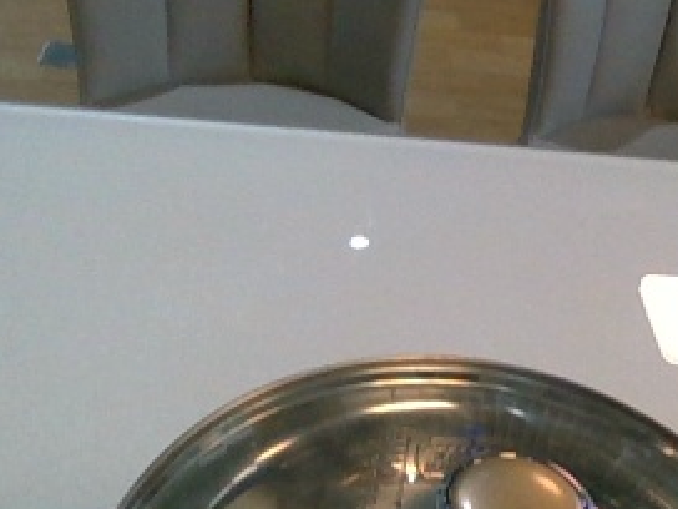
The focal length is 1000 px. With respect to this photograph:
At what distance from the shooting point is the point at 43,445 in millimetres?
544

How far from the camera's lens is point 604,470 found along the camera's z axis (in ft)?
1.190

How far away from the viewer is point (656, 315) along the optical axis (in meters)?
0.669

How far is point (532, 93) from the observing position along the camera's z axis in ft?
4.815

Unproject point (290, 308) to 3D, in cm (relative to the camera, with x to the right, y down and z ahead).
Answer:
(-3.0, 3.5, 64.9)

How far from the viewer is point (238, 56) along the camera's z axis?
5.104ft

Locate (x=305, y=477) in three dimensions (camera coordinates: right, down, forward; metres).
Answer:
(-0.012, 0.080, 0.355)

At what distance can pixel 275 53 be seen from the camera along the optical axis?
1547mm

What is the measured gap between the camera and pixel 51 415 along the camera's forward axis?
0.563m

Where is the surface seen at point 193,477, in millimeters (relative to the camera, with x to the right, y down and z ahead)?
(-50, 78, 349)

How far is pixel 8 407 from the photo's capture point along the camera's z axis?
22.25 inches

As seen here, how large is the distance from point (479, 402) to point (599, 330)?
28.9 cm

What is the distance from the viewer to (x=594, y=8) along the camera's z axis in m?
1.410
